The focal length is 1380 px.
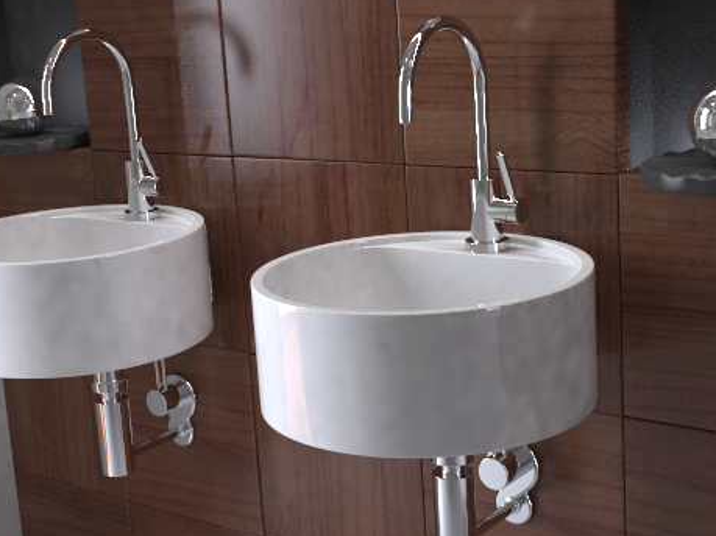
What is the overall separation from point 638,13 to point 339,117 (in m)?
0.44

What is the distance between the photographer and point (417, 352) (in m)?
1.52

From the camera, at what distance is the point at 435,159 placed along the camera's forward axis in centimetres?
190

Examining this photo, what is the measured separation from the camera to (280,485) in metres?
2.22

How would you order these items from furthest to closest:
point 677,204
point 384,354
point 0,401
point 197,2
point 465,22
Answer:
point 0,401 → point 197,2 → point 465,22 → point 677,204 → point 384,354

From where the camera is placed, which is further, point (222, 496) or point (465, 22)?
point (222, 496)

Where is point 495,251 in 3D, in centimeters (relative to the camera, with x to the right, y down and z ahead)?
(18, -2, 181)

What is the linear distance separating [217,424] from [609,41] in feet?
3.07

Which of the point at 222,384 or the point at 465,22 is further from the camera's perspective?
the point at 222,384

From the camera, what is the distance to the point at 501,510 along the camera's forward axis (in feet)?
6.29

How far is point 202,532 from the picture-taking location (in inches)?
92.7

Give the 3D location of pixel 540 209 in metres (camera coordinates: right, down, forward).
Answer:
(0.24, -0.08, 1.83)

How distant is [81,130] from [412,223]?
2.39ft

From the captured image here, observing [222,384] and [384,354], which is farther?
[222,384]

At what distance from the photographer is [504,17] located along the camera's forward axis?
179 centimetres

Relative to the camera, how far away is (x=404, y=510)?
6.82 feet

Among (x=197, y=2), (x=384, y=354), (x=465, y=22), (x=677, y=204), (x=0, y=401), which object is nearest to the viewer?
(x=384, y=354)

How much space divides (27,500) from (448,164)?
1.21 metres

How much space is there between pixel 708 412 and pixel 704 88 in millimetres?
406

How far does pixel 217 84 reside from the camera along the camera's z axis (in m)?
2.10

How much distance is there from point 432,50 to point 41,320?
2.13 feet

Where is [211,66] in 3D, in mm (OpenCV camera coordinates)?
(-224, -309, 2103)

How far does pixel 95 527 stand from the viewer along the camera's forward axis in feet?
8.27
